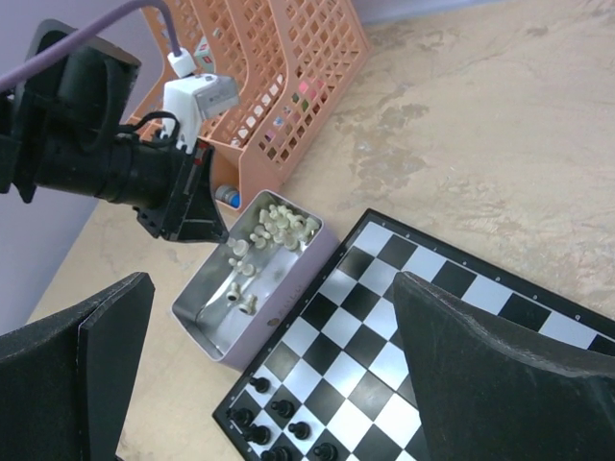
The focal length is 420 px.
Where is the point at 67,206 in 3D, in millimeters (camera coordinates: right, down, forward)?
(-464, -47, 772)

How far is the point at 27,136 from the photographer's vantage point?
0.276 metres

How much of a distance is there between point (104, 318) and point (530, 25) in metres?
0.592

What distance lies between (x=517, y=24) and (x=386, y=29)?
0.187m

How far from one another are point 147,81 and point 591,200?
0.839 metres

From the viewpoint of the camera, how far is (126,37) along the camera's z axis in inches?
33.17

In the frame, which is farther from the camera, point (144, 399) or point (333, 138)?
point (333, 138)

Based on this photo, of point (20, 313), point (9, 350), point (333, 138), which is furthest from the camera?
point (20, 313)

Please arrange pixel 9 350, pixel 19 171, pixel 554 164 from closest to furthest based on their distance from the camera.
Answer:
pixel 9 350 → pixel 19 171 → pixel 554 164

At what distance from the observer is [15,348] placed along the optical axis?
7.5cm

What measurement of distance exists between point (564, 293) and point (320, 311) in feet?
0.711

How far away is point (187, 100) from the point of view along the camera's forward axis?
0.339 metres

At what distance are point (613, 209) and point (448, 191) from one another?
0.142m

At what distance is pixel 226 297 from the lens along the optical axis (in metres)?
0.515

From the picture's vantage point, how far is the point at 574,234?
0.381m

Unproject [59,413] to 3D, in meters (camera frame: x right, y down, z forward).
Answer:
(-0.051, 0.038, 0.081)

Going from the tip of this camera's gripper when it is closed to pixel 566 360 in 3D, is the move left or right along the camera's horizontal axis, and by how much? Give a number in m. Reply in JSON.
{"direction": "right", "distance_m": 0.056}

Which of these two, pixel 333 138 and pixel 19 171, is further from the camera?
pixel 333 138

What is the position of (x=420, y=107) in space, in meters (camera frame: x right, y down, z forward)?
(0.140, -0.155, 0.537)

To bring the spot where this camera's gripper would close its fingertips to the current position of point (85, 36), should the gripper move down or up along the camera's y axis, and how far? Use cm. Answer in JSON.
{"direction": "up", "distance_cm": 14.7}

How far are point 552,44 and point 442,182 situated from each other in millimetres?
207

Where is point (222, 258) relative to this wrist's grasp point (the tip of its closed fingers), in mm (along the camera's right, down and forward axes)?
(-94, 18, 367)

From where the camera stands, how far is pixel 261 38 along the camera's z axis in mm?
640

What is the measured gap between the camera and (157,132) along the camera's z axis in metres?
0.381

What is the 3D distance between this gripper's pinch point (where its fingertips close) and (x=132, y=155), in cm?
24.2

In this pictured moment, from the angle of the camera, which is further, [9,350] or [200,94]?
[200,94]

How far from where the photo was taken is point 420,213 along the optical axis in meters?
0.461
